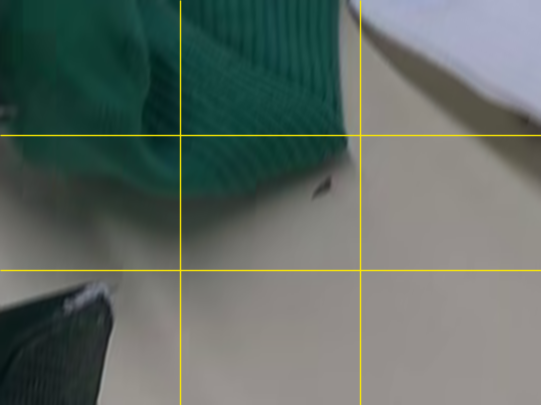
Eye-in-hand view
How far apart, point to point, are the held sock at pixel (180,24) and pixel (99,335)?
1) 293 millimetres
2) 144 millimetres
2)
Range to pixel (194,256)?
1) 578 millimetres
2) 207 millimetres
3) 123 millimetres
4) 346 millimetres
2)
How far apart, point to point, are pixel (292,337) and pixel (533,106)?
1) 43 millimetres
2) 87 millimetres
2)
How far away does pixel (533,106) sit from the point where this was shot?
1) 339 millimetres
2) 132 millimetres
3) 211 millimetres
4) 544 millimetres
3)
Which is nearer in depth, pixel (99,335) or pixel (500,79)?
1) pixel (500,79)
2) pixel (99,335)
2)
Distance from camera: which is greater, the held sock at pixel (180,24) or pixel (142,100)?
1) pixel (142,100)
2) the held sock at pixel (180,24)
2)
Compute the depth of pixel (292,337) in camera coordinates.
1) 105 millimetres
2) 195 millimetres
2)
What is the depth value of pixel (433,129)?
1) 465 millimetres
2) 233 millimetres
2)
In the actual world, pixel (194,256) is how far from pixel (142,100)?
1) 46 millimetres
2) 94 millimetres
1)
